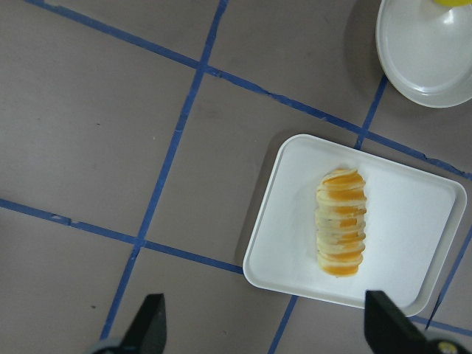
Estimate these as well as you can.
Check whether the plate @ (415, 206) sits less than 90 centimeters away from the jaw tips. yes
